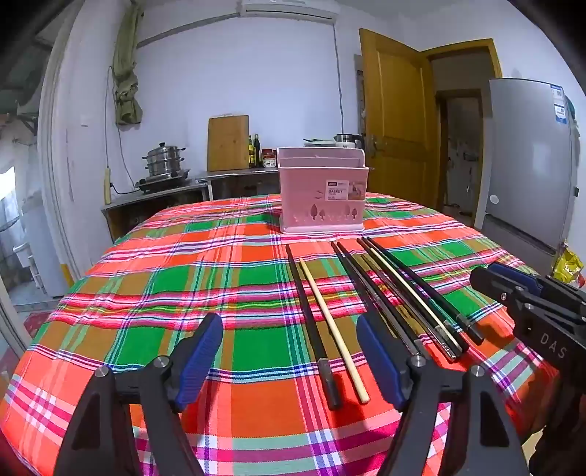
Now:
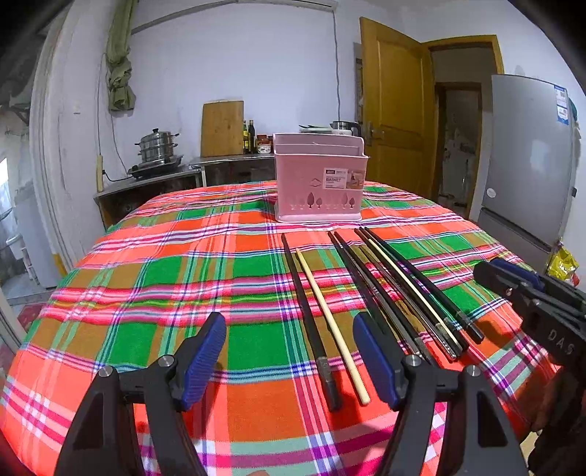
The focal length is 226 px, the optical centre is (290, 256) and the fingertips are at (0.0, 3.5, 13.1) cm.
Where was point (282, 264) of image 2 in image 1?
[286, 273]
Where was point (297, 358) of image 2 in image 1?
[299, 360]
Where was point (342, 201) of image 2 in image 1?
[344, 212]
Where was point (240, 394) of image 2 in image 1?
[243, 393]
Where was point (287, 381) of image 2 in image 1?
[289, 381]
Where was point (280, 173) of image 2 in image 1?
[284, 186]
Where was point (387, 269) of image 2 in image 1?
[388, 276]
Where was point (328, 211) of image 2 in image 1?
[331, 222]
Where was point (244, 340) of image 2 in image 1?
[248, 343]
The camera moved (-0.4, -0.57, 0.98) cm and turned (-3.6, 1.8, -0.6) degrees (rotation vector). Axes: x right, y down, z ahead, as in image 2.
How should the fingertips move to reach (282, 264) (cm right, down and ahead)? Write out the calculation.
Match in image 1: (286, 273)
Lens distortion: small
With the camera's turn undone = (286, 273) rotated by (3.6, -1.8, 0.6) degrees = (279, 259)
Parallax in y = 259 - 264 = -5 px, too small to triangulate
Depth by eye: about 25.0 cm
Right of the camera = (x - centre x) * depth / focal length = (282 - 290) * 25.0 / 226 = -0.9 cm
Down from the camera = (y - centre y) * depth / focal length = (264 - 256) * 25.0 / 226 = 0.9 cm
From the fingertips = (right, down, depth) - fingertips = (-0.9, 0.9, 25.0) - (0.0, 3.5, 13.1) = (-0.9, -2.6, 11.9) cm
If I closed now, would that point be between the fingertips? no
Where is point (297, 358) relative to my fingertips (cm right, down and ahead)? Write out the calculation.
Match in image 1: (299, 360)
Lens distortion: small
With the camera's turn undone = (299, 360) rotated by (3.6, -1.8, 0.6) degrees = (291, 343)
Parallax in y = 343 - 358 = -15 px
Pixels from centre = 343 - 256 = 87 px
Depth = (focal length * move down - pixels from centre * move ahead) / parallax = (226 * (-0.57) - 87 * 0.98) / (-15) = (-128.82 - 85.26) / (-15) = -214.08 / (-15) = 14.3 cm
Right of the camera: about 0.5 cm
Down from the camera: about 7.0 cm
From the fingertips = (right, down, depth) - fingertips = (0.5, 7.0, 14.3) - (0.0, 3.5, 13.1) = (0.5, 3.5, 1.2) cm
If I closed now, would that point be between the fingertips? no
